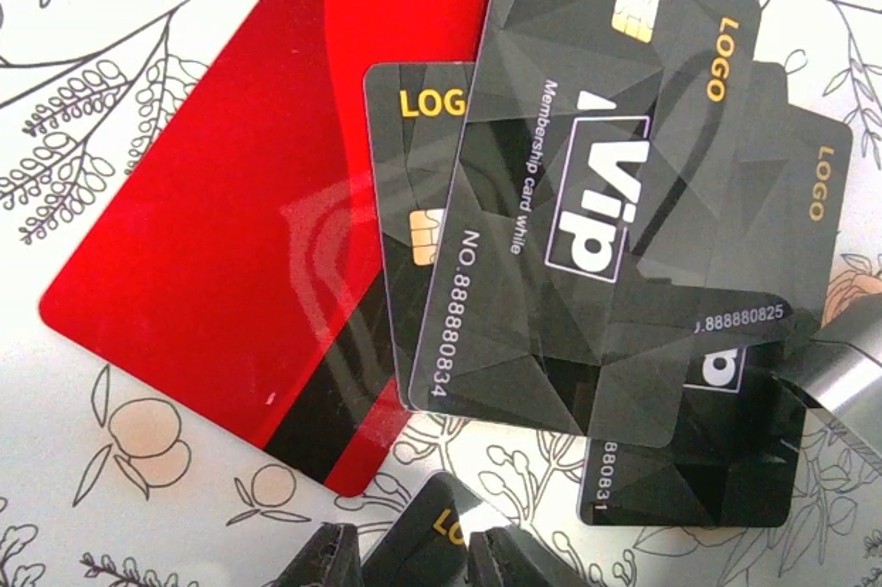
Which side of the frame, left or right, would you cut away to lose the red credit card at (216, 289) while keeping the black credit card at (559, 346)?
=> left
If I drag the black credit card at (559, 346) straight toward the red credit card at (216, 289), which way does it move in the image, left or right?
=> left
